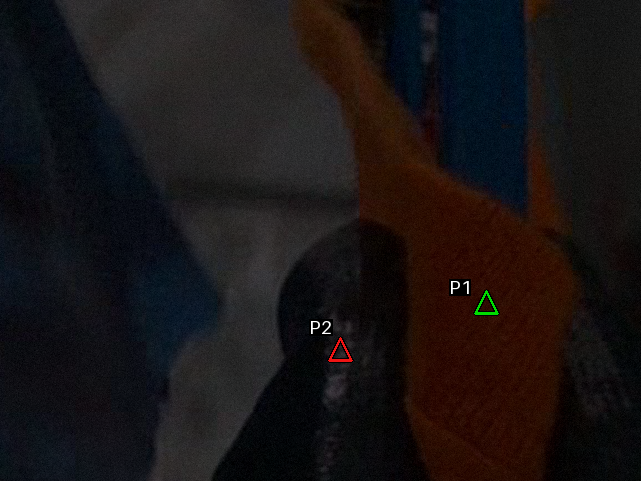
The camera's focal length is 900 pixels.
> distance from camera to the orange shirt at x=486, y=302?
about 6.5 cm
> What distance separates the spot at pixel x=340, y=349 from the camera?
about 6.6 cm
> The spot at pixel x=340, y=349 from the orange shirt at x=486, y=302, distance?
about 1.1 cm
